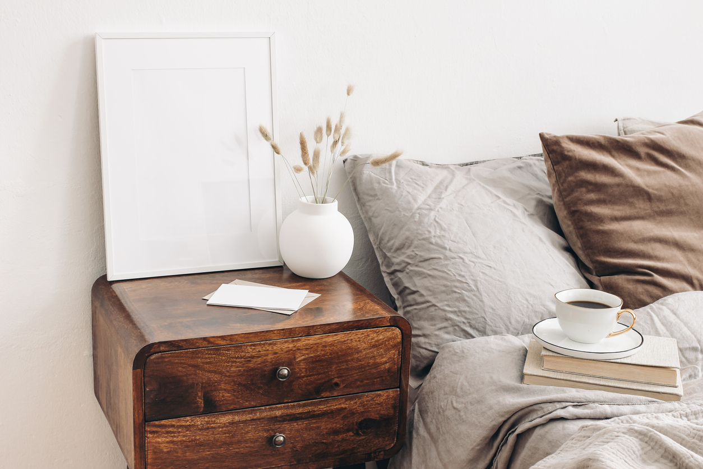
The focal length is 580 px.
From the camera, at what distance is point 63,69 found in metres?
1.11

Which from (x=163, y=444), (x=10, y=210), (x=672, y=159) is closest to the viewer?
(x=163, y=444)

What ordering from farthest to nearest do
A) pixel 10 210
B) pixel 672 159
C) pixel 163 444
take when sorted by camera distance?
pixel 672 159
pixel 10 210
pixel 163 444

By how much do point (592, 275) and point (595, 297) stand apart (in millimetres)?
316

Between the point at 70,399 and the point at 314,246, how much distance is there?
2.04 feet

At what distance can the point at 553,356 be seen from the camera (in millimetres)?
942

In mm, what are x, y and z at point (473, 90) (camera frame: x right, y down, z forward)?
(308, -362, 1460)

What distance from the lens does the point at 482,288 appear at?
3.82 ft

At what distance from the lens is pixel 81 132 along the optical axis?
115 centimetres

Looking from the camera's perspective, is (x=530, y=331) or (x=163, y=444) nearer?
(x=163, y=444)

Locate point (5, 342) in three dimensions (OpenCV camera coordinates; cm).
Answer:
(-69, 22, 116)

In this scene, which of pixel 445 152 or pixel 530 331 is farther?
pixel 445 152

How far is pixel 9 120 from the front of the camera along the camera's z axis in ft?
3.60

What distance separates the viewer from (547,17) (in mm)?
1496

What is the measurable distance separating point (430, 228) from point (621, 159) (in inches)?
19.6

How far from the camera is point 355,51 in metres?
1.33

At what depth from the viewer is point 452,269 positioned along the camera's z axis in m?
1.18

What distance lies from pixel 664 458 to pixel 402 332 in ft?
1.50

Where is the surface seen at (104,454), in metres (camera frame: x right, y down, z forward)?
(-0.55, 0.49, 1.28)

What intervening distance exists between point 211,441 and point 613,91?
1.40 metres

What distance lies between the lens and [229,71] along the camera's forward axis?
120 centimetres

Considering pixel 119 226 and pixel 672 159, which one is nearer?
pixel 119 226

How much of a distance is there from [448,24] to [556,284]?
2.17ft
